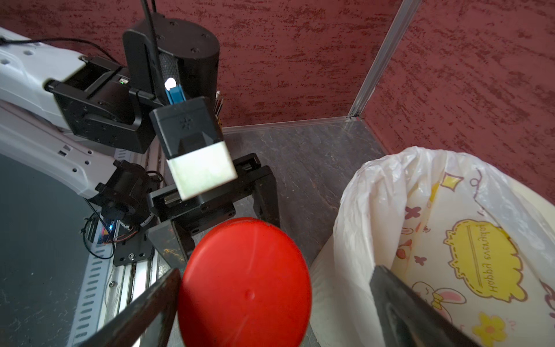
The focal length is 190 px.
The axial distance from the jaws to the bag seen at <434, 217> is 15 centimetres.
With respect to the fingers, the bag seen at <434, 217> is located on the right.
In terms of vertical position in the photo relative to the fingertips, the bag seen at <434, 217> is further up.
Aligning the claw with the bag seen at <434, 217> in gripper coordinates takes 22 centimetres right and 9 centimetres down.
